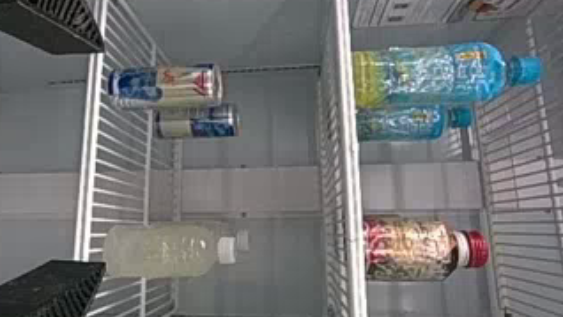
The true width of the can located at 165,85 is 46 mm.
